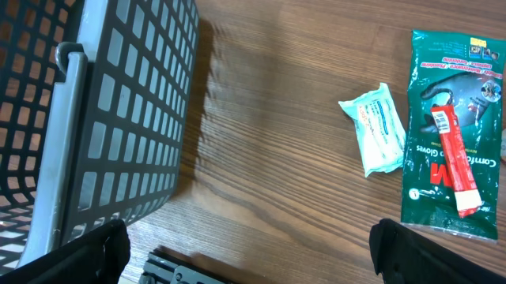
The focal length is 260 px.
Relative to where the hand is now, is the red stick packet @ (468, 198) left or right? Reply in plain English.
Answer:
Right for the red stick packet @ (468, 198).
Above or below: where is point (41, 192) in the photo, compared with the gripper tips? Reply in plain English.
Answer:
Point (41, 192) appears above the gripper tips in the photo.
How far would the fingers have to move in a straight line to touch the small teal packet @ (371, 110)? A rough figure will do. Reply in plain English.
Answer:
13 inches from the fingertips.
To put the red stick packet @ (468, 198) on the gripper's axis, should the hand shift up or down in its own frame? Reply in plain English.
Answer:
In gripper coordinates, pointing straight at the red stick packet @ (468, 198) requires the gripper to move down.
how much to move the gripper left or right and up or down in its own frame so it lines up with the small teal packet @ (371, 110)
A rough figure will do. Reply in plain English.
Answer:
Move the gripper 7 inches right and 2 inches down.
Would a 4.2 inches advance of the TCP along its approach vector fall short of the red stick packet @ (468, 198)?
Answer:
Yes.
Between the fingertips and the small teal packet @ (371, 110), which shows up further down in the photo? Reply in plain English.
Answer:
The fingertips are further down in the photo.
